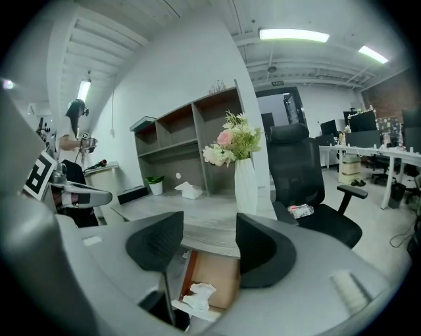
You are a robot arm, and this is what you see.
What's the depth to point x=167, y=141 in mm? No need to be exact. Answer in JSON.
Answer: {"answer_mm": 700}
For this image, determine the depth of point x=142, y=129. (in mm) No need to be exact. Answer in JSON.
Answer: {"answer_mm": 708}
distance from camera to point x=134, y=97 in mm? No need to be exact. Answer in JSON.
Answer: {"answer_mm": 857}
Which has the lower depth value, point x=290, y=176 or point x=287, y=219? Answer in JSON.
Answer: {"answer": "point x=287, y=219"}
